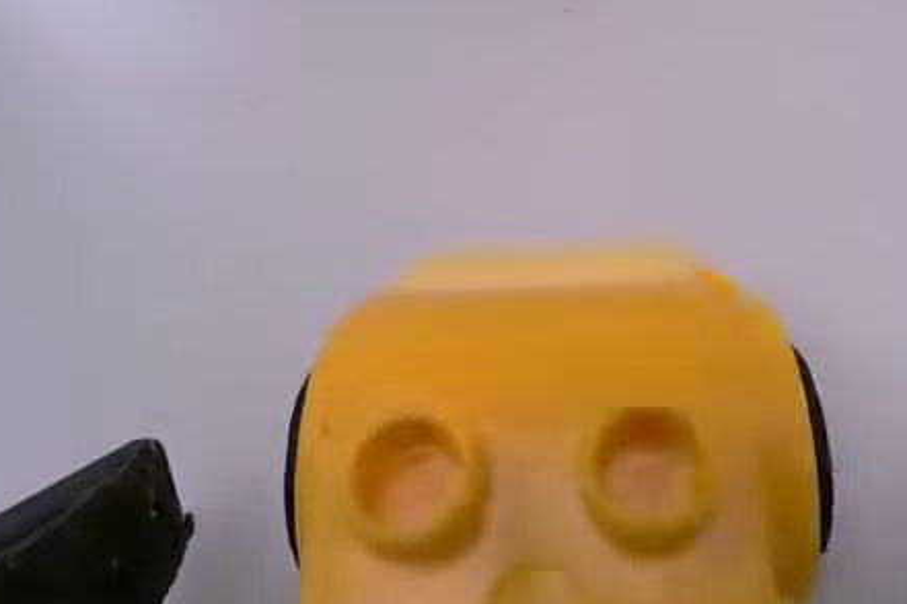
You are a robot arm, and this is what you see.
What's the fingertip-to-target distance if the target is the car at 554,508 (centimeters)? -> Around 2.0 centimeters to the car at 554,508.
